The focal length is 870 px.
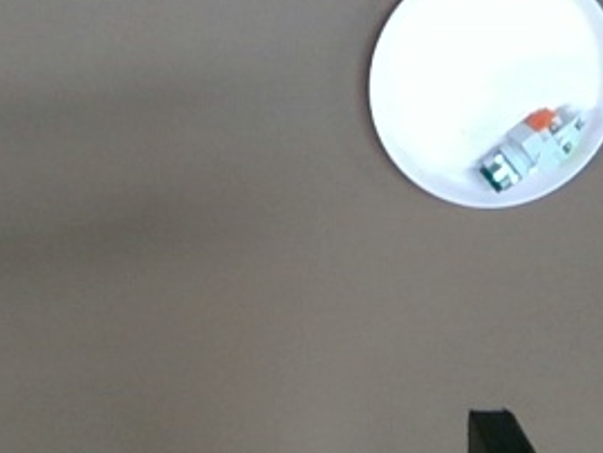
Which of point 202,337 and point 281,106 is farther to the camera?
point 202,337

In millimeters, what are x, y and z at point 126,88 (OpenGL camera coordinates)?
(-129, 102, -630)

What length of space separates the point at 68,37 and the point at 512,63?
1.071 ft

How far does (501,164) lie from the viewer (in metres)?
0.638

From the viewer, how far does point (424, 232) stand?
67.8 centimetres

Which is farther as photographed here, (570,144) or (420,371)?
(420,371)

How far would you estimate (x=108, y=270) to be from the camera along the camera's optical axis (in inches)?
26.47

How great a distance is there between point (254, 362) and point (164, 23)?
0.899ft

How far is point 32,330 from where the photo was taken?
683 millimetres

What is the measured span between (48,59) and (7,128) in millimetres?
61

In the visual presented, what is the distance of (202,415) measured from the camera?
2.344 ft

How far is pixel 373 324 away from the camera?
699 mm

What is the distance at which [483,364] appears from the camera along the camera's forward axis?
715 mm

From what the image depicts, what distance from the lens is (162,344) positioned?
69.3cm

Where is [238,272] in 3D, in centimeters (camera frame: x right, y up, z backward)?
(-4.9, -3.4, -67.9)

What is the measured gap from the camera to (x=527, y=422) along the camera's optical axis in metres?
0.734

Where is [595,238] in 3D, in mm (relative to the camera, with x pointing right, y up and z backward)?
(228, -8, -688)

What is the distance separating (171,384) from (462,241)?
0.837ft

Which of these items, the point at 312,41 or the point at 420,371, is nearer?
the point at 312,41

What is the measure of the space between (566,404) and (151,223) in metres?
0.364

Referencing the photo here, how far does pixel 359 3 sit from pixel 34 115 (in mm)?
254
